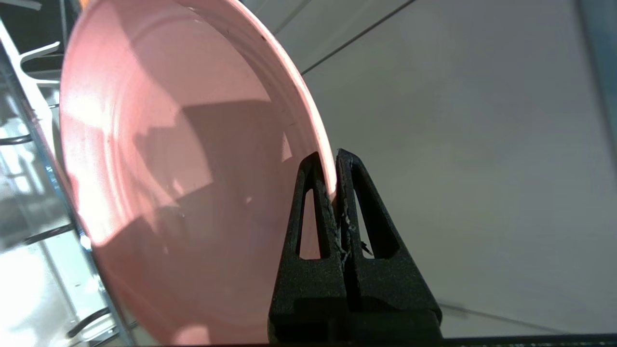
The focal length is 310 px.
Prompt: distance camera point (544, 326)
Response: The camera is 0.293m from point (544, 326).

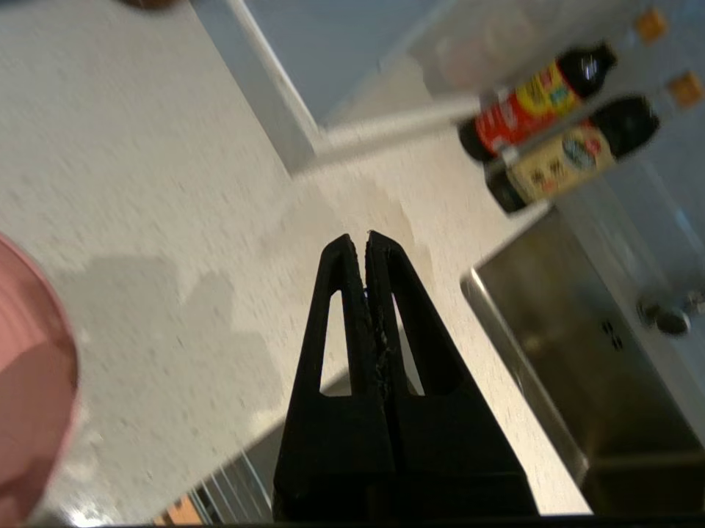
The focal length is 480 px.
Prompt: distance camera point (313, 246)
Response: The camera is 0.379m from point (313, 246).

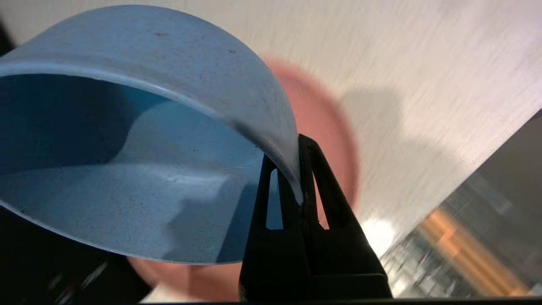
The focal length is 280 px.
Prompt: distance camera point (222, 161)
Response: The camera is 0.174m from point (222, 161).

